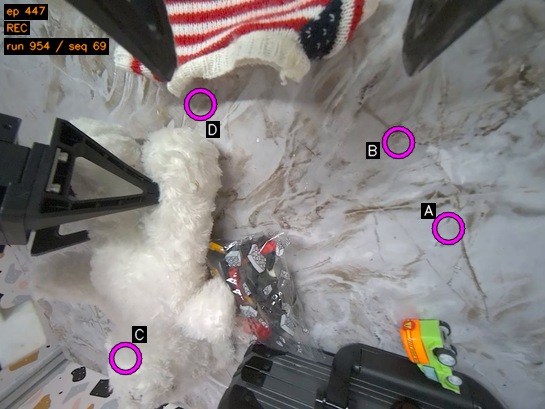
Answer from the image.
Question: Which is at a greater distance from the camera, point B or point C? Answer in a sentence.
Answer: Point C lies farther out.

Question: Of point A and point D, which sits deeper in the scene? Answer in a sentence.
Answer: The more distant is point D.

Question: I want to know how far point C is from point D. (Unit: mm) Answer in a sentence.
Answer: I'd say 255 mm.

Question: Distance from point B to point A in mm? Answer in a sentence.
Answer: That's roughly 74 mm.

